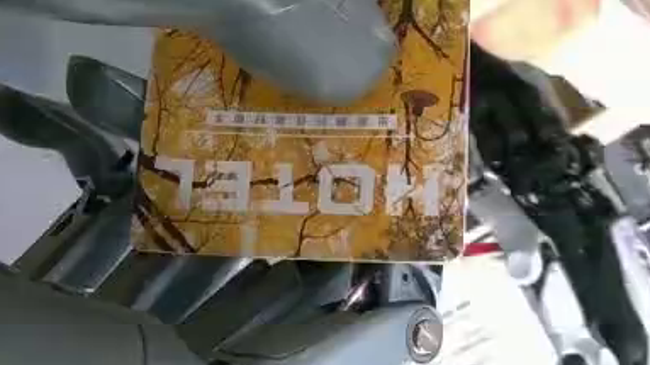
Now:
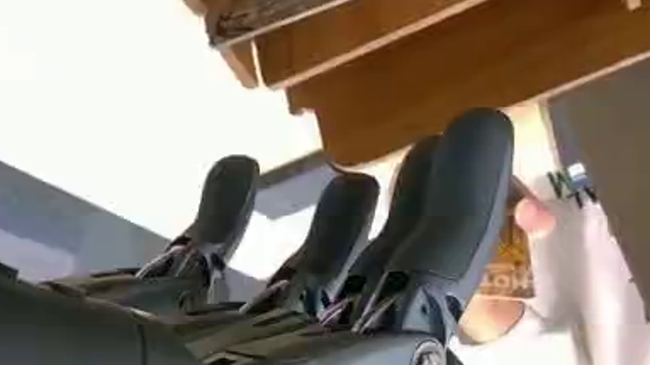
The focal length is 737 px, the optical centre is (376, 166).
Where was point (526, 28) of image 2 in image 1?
out of view
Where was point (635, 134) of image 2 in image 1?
out of view
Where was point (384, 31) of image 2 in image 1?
out of view
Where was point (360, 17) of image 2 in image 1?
out of view
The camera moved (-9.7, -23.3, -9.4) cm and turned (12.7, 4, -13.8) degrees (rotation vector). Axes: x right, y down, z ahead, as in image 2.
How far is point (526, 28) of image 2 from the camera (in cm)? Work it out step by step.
Match in image 1: out of view, so can't triangulate
Depth ≈ 21.6 cm
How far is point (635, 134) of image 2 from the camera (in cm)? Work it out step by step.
Match in image 1: out of view, so can't triangulate
Depth ≈ 38.2 cm
